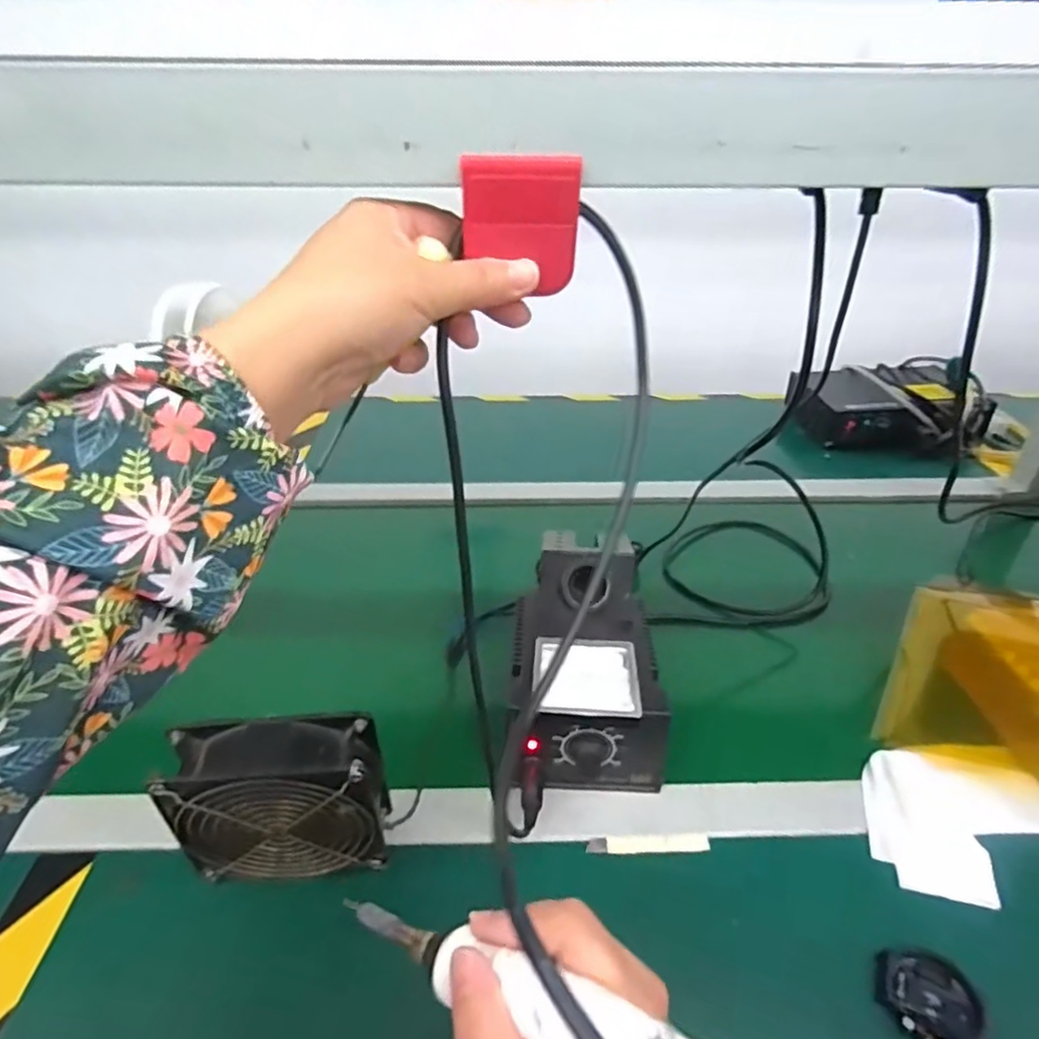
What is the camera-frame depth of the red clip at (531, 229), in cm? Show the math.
Edges: (536, 155), (536, 296)
Physical size parallel to the image plane ≈ 5.9 cm
Apparent size = 296 - 155 = 141 px
Focal length ≈ 630 px
Distance from the camera = focal length * physical size / apparent size = 630 * 5.9 / 141 = 26.4 cm
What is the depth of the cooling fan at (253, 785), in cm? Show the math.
Edges: (150, 796), (389, 796)
Physical size parallel to the image plane ≈ 15.0 cm
Apparent size = 389 - 150 = 239 px
Distance from the camera = focal length * physical size / apparent size = 630 * 15.0 / 239 = 39.5 cm
